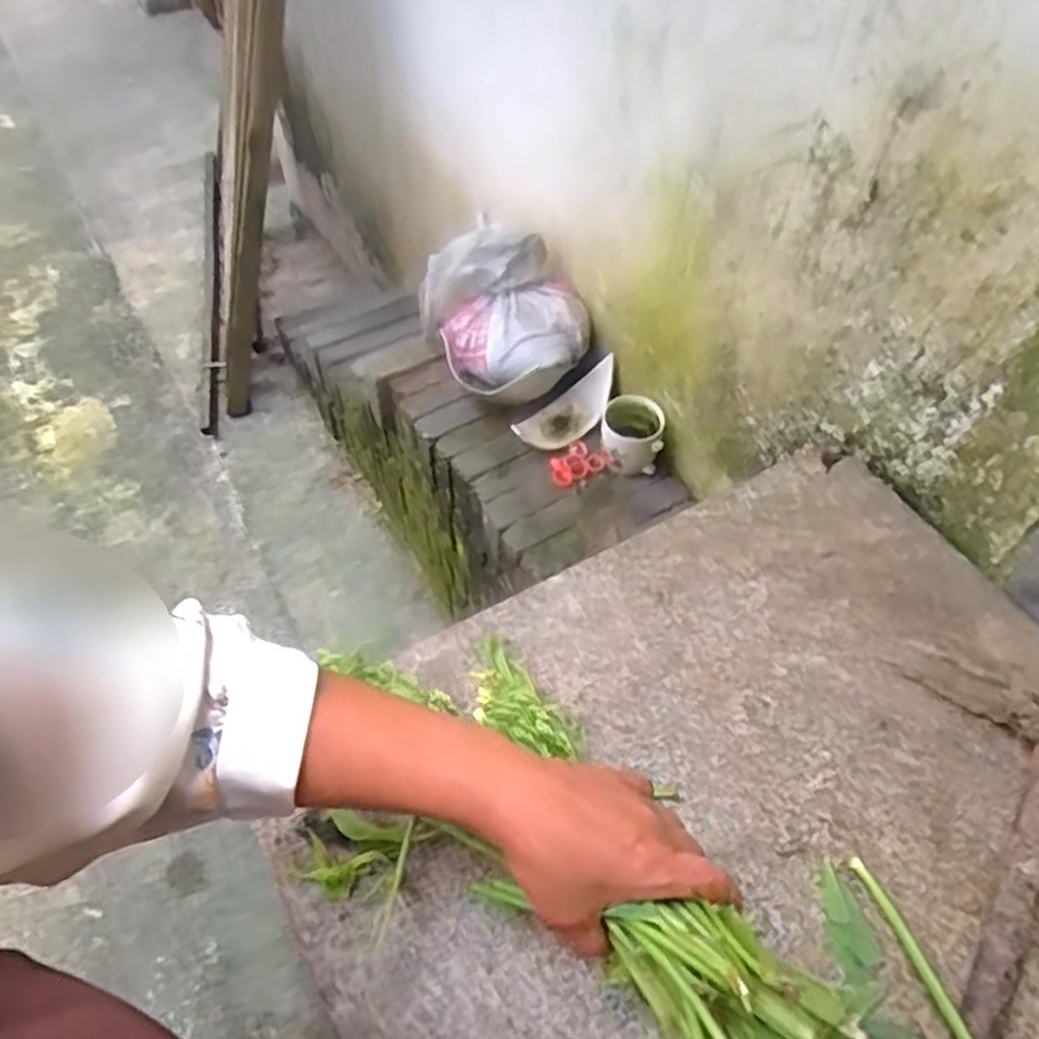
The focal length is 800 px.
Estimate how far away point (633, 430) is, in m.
1.014
